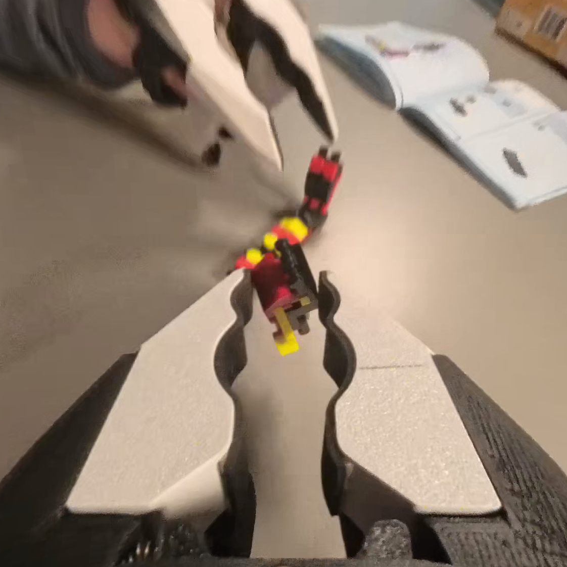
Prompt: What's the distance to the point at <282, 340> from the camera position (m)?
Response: The point at <282, 340> sits about 0.156 metres away.

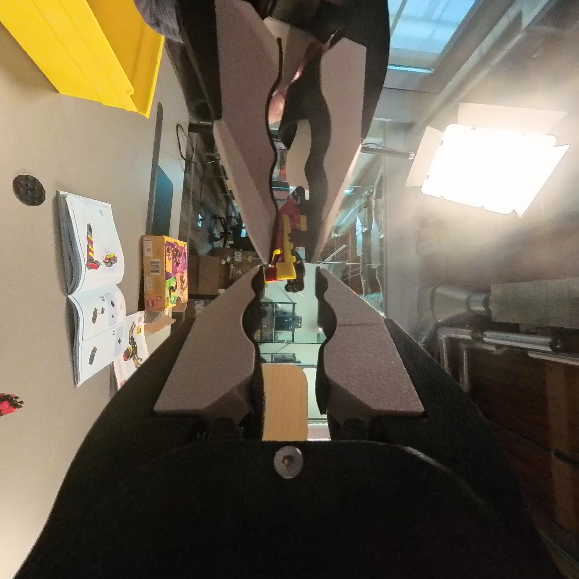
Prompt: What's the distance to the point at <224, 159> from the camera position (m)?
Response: The point at <224, 159> sits about 0.110 metres away.

